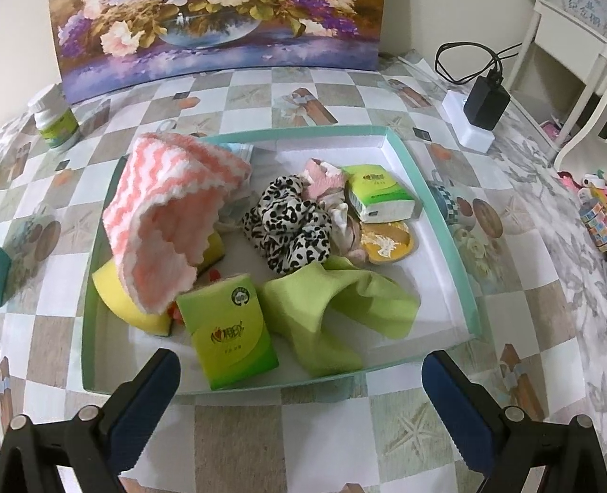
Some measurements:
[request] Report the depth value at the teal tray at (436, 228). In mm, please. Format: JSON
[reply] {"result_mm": 238}
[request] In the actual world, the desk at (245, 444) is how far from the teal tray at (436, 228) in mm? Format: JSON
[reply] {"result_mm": 229}
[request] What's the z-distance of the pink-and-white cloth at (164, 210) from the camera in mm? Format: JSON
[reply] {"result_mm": 157}
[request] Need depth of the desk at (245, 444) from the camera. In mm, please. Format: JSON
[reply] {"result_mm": 159}
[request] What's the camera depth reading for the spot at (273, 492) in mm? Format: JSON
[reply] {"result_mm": 140}
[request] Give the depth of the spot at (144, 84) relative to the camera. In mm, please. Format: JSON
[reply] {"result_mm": 400}
